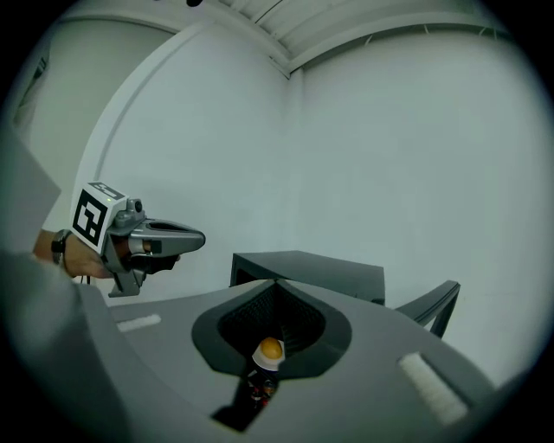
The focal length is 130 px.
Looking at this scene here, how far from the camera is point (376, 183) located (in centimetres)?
47.9

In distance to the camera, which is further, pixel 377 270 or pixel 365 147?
pixel 365 147

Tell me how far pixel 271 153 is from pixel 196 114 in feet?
1.609

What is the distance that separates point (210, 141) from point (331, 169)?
0.628 metres

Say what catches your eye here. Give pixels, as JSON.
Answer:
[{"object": "plate", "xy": [267, 365]}]

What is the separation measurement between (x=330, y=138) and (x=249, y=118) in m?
0.499

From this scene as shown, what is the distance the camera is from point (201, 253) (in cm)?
53.4

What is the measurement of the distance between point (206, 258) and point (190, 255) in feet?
0.251

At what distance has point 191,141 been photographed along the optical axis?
47.5cm

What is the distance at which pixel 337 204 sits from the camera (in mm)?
604

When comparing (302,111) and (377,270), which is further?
(302,111)

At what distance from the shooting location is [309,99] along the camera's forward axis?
0.778 m

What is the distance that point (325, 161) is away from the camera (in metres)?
0.666

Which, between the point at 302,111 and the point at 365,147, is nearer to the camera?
the point at 365,147

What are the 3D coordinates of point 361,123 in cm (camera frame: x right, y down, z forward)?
(44.3, -51.0, 53.0)

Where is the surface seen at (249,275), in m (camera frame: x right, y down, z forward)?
(-0.085, 0.171, 0.376)

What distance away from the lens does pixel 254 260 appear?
1.109 ft

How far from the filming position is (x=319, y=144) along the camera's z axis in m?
0.700
